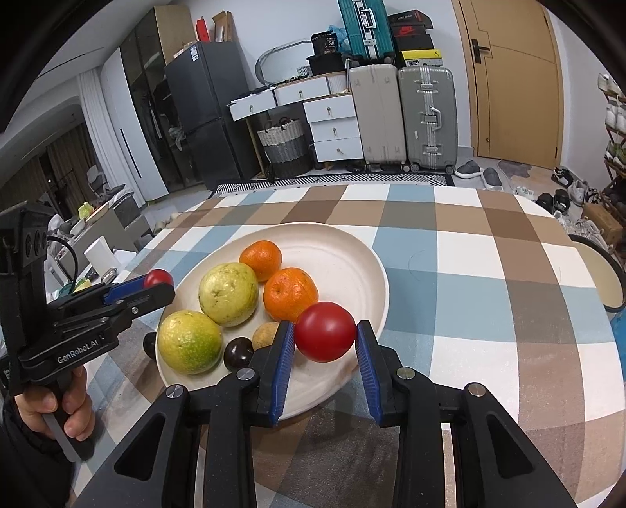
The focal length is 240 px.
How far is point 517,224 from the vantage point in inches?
8.93

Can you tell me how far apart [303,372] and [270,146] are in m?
1.990

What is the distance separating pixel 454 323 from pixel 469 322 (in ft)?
0.044

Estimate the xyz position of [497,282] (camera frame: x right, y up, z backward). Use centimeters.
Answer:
(15.7, -1.2, -17.7)

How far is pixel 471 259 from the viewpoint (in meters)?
0.205

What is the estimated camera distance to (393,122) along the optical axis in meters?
1.378

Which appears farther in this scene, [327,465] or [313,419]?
[313,419]

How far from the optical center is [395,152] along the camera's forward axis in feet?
5.033

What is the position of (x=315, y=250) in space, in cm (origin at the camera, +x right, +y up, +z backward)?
(-0.9, 2.0, -24.7)

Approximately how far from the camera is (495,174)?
47.78 inches

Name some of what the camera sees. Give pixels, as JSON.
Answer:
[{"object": "round tray", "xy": [599, 274]}]

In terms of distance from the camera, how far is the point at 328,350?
115mm

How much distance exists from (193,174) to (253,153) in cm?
88.6

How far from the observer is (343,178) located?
1.654m

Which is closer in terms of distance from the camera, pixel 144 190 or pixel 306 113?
pixel 306 113

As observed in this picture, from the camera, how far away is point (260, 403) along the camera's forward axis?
0.067m

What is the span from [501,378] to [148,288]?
0.252 metres

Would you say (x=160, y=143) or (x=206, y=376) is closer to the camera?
(x=206, y=376)
